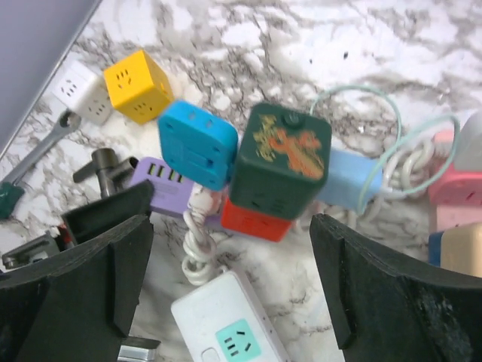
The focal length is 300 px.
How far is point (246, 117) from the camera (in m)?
0.366
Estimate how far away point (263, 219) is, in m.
0.231
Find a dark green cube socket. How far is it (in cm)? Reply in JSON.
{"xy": [280, 173], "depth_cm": 15.9}
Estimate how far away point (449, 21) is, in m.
0.325
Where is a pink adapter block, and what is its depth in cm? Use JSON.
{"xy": [459, 188], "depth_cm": 23.1}
